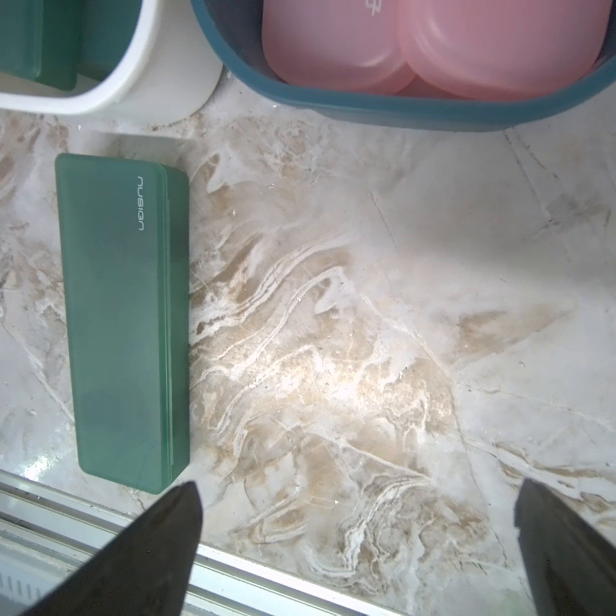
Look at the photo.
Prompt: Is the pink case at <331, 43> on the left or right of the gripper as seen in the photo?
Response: left

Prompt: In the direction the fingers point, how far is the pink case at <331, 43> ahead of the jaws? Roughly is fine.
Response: 11 cm

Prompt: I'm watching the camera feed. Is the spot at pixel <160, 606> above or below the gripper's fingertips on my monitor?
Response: below

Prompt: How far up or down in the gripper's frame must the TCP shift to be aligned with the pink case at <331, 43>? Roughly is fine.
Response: 11 cm up

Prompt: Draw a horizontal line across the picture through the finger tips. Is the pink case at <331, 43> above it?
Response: yes

